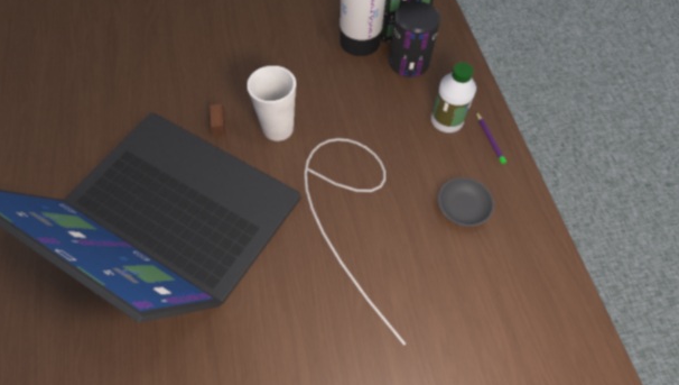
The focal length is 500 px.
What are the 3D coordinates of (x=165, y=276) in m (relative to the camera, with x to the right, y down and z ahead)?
(-0.231, 0.111, 0.662)

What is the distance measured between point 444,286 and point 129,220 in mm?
473

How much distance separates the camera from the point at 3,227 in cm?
55.5

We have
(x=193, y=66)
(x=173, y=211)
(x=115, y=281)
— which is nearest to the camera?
(x=115, y=281)

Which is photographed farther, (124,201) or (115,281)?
(124,201)

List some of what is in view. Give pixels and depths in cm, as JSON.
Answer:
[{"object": "can", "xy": [414, 38], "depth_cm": 82.9}, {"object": "bottle", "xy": [454, 99], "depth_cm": 78.1}]

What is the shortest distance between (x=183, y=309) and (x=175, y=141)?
33.0 cm

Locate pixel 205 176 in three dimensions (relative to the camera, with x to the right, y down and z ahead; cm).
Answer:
(-21.0, -2.5, 78.6)

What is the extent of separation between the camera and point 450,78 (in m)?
0.78

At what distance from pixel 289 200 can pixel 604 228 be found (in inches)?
46.38

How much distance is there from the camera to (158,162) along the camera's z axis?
0.80 m

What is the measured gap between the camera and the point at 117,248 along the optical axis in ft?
2.20

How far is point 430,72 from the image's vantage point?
91.8cm

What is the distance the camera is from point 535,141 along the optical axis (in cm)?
170.2

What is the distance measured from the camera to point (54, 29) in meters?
0.96

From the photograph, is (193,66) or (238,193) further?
(193,66)

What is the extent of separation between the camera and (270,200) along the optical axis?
0.77 metres

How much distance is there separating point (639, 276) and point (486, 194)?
0.97 meters
